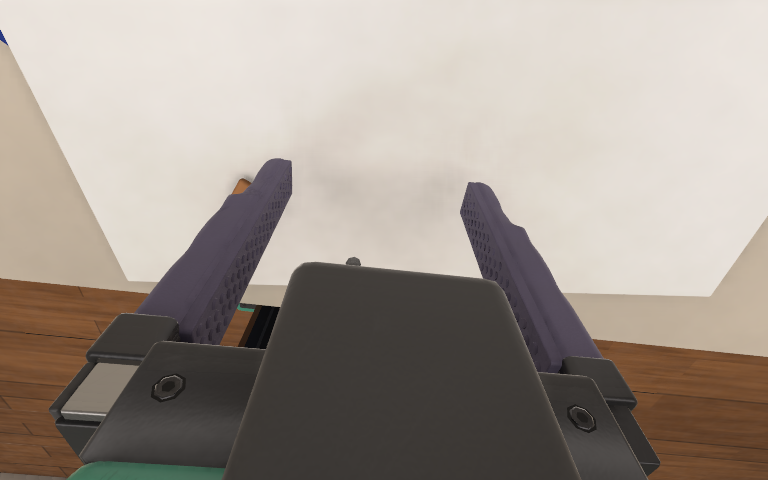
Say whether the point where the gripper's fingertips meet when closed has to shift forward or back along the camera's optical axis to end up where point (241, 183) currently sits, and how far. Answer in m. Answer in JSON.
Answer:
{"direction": "forward", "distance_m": 0.028}

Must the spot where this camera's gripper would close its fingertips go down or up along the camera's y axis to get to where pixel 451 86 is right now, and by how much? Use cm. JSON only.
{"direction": "up", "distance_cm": 4.9}

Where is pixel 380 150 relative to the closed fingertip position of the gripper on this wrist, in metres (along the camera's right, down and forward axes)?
(0.000, -0.023, 0.021)

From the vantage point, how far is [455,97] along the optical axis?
6.78 inches

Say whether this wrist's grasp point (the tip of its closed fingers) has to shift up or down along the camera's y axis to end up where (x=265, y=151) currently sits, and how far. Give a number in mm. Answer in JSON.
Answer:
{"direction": "up", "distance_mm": 23}

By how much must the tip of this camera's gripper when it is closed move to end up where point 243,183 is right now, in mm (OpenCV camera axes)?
(-76, -6, 29)

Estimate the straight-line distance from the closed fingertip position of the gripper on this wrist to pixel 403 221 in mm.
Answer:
49

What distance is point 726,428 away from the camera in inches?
66.03

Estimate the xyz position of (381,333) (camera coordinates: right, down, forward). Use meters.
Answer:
(0.000, 0.011, 0.041)

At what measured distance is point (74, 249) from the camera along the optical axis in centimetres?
24.5

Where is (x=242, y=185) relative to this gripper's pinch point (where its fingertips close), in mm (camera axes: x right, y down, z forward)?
(-76, -5, 29)

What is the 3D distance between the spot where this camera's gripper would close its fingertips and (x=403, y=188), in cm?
3.6

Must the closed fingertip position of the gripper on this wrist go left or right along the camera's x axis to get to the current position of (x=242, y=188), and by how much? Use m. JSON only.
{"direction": "left", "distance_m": 0.077}

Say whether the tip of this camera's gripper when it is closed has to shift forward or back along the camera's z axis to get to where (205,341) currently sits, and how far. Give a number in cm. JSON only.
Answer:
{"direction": "back", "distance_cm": 8.4}

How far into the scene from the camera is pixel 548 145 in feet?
0.605

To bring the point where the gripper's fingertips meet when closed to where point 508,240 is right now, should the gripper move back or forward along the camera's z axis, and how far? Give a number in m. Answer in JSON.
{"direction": "back", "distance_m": 0.043}

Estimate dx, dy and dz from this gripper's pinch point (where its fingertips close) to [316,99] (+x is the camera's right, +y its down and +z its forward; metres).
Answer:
(-0.031, -0.044, 0.008)
